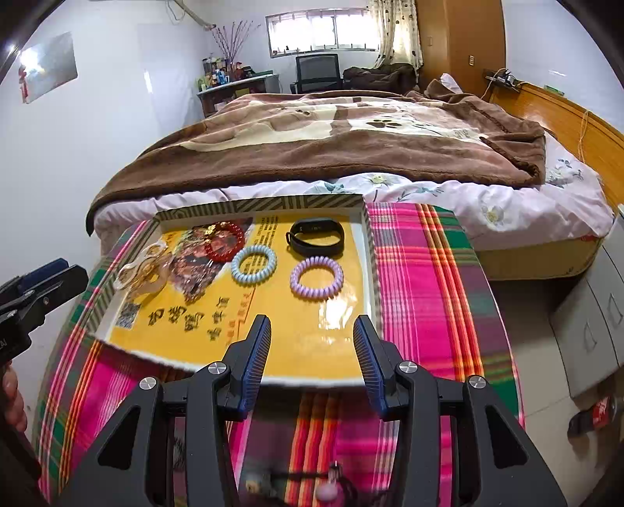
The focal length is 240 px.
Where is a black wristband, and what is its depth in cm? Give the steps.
Position in the image: (304, 226)
Opposite edges: (286, 237), (344, 237)
Size in the image = 344 − 286 = 58 px
Real size ≈ 6.9 cm
Distance from the camera = focal length × real size ÷ size in the image = 240 × 6.9 ÷ 58 = 28.6 cm
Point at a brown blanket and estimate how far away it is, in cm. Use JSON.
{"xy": [440, 136], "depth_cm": 67.3}
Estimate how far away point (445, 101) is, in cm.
117.8
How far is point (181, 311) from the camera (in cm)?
23.2
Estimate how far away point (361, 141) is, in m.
0.65
